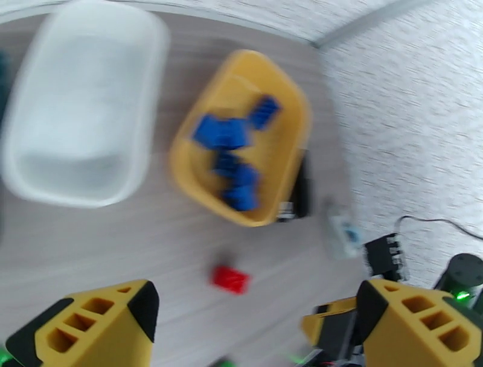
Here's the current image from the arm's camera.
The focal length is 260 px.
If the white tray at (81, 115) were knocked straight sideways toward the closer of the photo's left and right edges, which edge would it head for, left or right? Left.
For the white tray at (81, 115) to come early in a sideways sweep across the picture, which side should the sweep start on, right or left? Left.
